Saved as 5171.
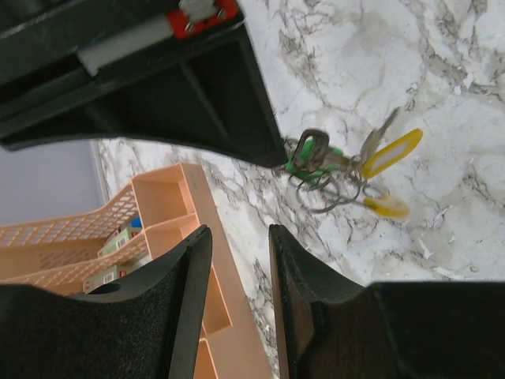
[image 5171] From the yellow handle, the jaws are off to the left as seen in the photo.
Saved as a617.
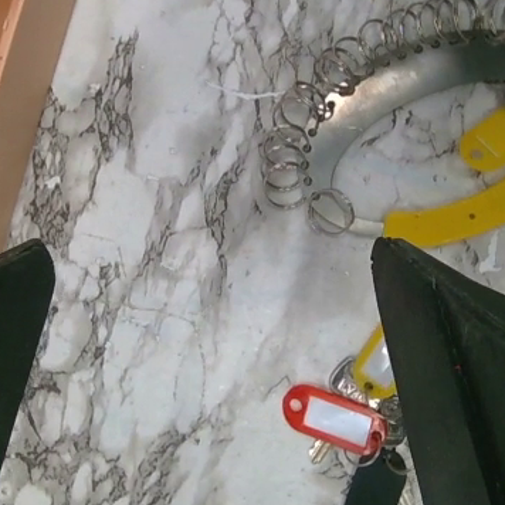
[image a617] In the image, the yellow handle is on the right.
